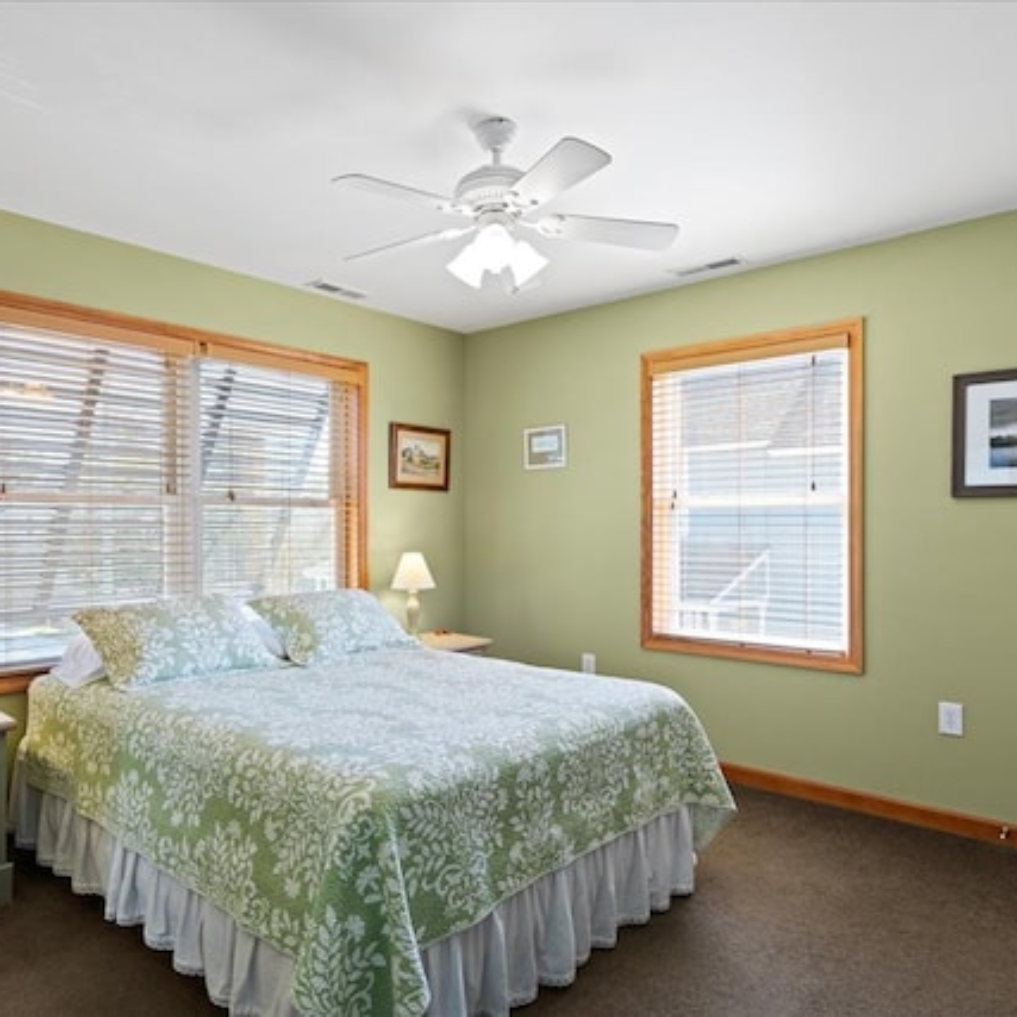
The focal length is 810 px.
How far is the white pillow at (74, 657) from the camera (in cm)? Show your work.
Edge pixels: (91, 640), (60, 683)
Real span: about 20.1 cm
Apparent span = sqrt((91 - 60)^2 + (683 - 640)^2) = 53 px
Distance = focal length * real span / apparent span = 810 * 20.1 / 53 = 307.2 cm
